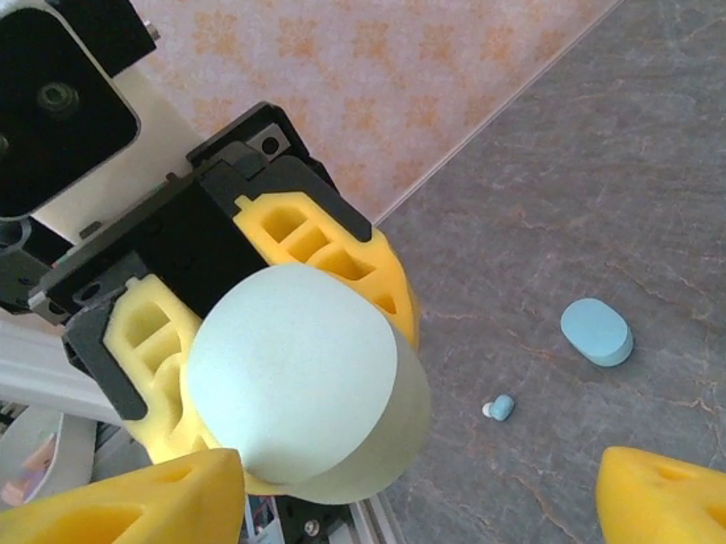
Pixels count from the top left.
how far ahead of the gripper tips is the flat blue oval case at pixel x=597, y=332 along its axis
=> 0.269 m
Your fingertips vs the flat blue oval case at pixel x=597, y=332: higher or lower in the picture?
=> lower
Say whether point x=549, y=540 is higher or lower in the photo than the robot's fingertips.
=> lower
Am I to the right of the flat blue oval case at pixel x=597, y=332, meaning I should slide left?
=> no
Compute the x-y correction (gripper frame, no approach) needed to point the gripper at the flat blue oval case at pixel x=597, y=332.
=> right by 0.137 m, down by 0.138 m
